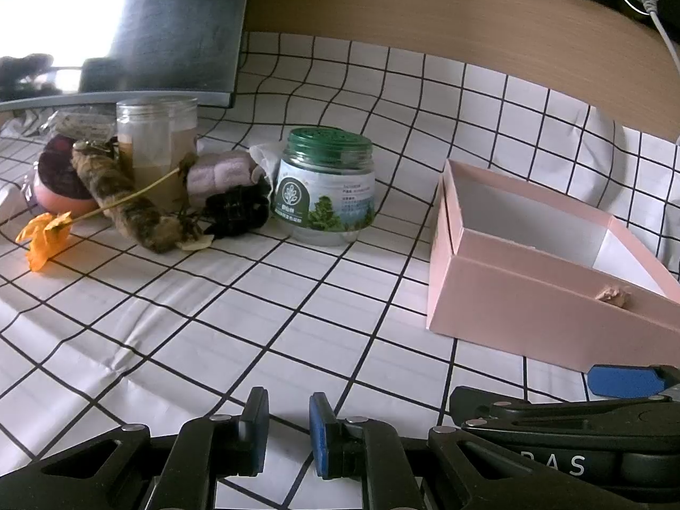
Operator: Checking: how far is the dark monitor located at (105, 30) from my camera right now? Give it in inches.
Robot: 14.3 in
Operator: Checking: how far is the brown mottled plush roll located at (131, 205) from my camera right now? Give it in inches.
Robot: 10.6 in
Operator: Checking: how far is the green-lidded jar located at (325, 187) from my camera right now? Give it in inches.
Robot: 10.8 in
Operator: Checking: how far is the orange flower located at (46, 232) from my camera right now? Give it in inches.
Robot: 9.4 in
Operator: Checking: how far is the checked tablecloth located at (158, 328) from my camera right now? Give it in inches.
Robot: 8.3 in
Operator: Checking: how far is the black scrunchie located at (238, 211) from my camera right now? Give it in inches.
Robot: 11.7 in
